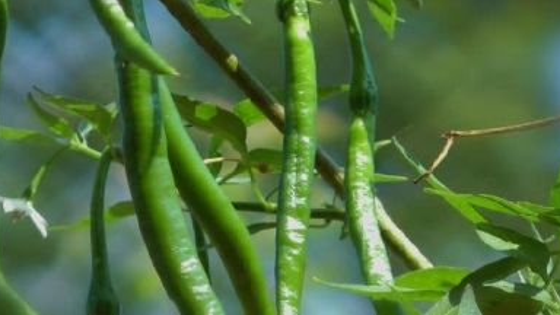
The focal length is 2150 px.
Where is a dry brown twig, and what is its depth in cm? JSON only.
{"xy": [508, 130], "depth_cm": 82.0}
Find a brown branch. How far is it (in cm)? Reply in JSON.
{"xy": [253, 94], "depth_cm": 80.5}
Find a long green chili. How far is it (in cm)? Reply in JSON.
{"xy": [360, 146], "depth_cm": 79.5}
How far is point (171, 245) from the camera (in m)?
0.677
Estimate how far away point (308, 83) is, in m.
0.780
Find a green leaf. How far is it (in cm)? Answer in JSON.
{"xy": [410, 285], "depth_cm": 71.5}
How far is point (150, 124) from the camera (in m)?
0.680
